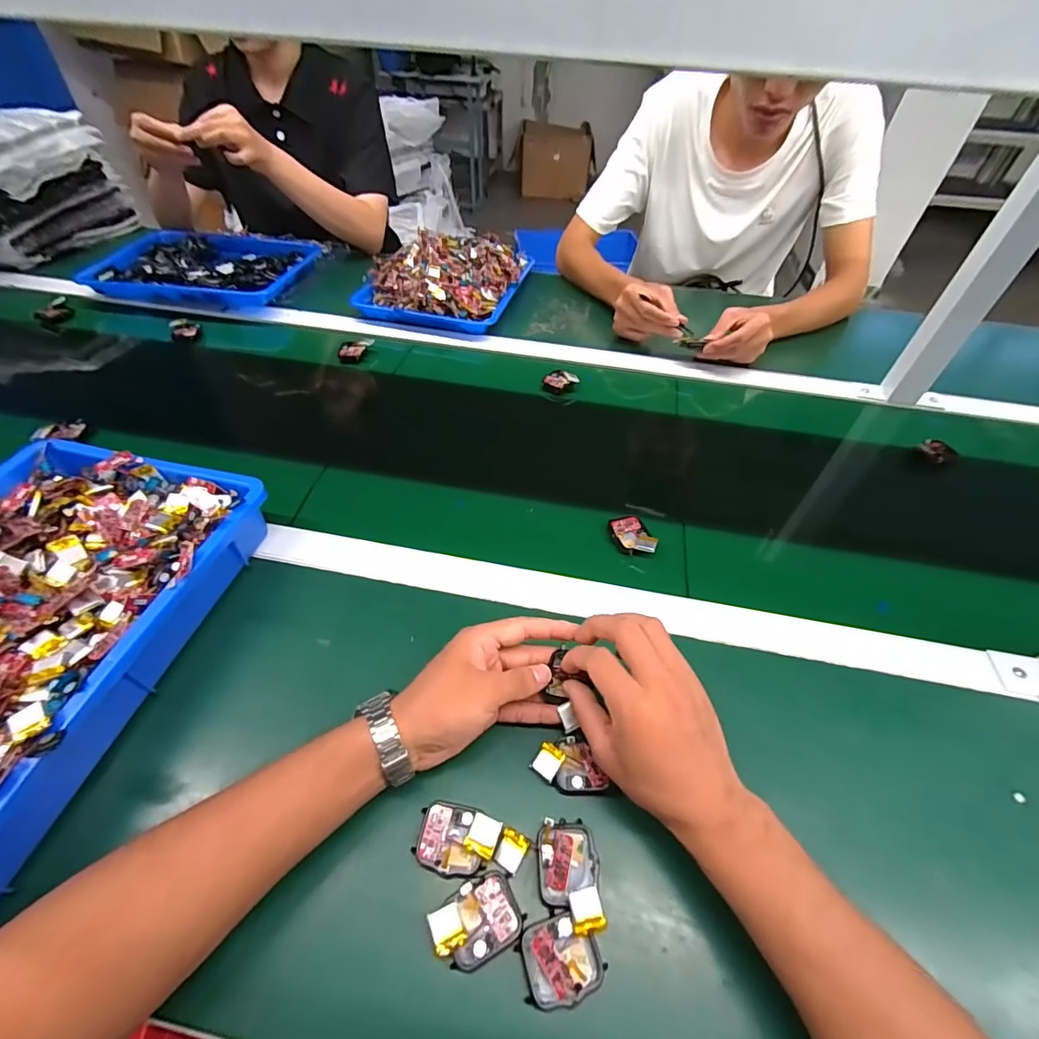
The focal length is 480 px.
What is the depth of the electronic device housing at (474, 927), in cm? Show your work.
Endpoints: (434, 952), (516, 901)
Physical span ≈ 5.7 cm
Span in the image = sqrt((516 - 434)^2 + (952 - 901)^2) = 97 px
Distance = focal length * physical span / span in the image = 480 * 5.7 / 97 = 28.2 cm
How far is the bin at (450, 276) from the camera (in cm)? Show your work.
Endpoints: (350, 302), (528, 268)
Physical span ≈ 32.2 cm
Span in the image = sqrt((528 - 350)^2 + (302 - 268)^2) = 181 px
Distance = focal length * physical span / span in the image = 480 * 32.2 / 181 = 85.4 cm
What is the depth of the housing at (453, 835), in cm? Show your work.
Endpoints: (419, 829), (493, 854)
Physical span ≈ 5.1 cm
Span in the image = sqrt((493 - 419)^2 + (854 - 829)^2) = 78 px
Distance = focal length * physical span / span in the image = 480 * 5.1 / 78 = 31.4 cm
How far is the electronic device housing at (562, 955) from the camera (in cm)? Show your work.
Endpoints: (563, 911), (563, 1009)
Physical span ≈ 5.7 cm
Span in the image = 1009 - 911 = 98 px
Distance = focal length * physical span / span in the image = 480 * 5.7 / 98 = 27.9 cm
